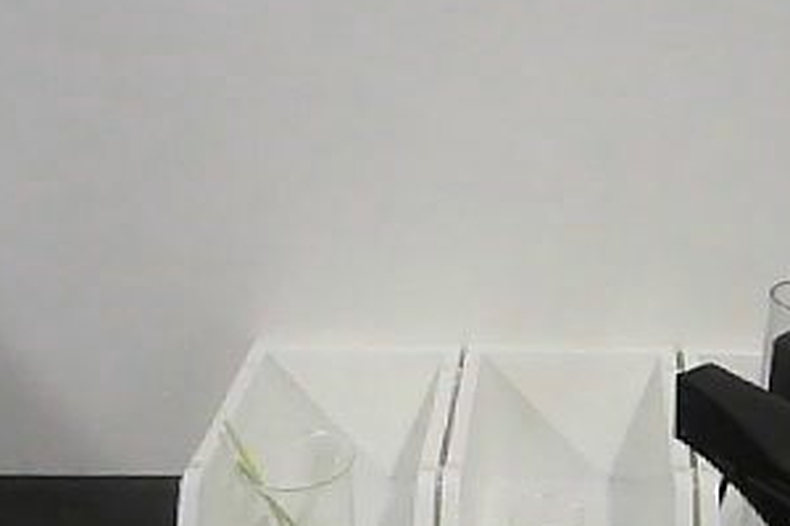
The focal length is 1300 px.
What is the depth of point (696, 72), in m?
0.871
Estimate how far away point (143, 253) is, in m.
0.931
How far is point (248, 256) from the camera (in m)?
0.928
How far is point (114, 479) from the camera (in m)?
1.007
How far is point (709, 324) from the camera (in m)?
0.945
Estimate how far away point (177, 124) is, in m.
0.893
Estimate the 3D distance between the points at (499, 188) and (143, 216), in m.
0.253
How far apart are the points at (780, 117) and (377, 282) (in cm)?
30.8
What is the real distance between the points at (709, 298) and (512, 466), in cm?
19.8
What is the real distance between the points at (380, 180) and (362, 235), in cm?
4.3
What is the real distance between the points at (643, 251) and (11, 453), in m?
0.517
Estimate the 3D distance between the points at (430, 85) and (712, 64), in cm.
19.0
